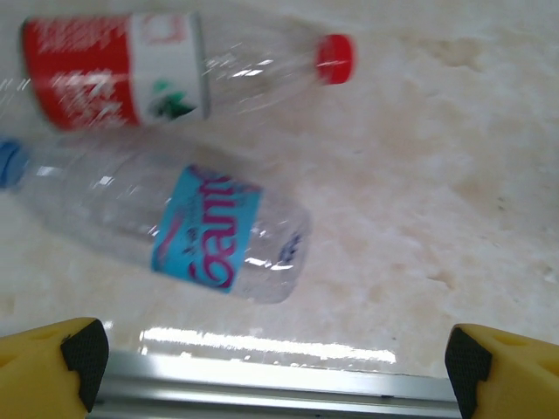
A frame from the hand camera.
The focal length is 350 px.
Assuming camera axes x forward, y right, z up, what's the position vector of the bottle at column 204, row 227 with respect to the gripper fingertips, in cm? (8.8, -3.7, 2.6)
